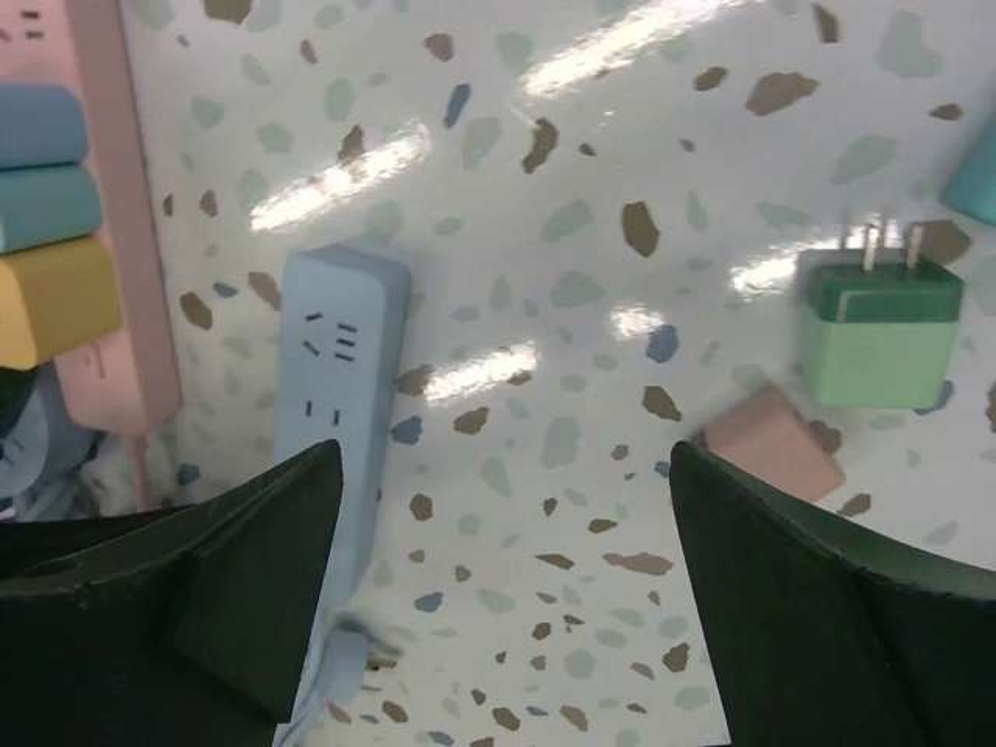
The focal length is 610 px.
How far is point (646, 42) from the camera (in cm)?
20.0
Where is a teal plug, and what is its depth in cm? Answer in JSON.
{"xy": [47, 203], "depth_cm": 21.5}
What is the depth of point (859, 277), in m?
0.196
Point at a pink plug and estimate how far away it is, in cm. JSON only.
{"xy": [771, 444], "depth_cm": 22.0}
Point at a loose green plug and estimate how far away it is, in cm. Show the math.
Pixel: (880, 335)
Endpoints: (876, 408), (884, 226)
Span in the image = √((884 - 876)² + (408 - 226)²) = 182 px
Physical span ≈ 6.2 cm
Distance from the camera = focal length × physical span / span in the image = 610 × 6.2 / 182 = 20.8 cm
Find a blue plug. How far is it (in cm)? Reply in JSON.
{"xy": [39, 125], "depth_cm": 20.9}
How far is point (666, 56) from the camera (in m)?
0.201
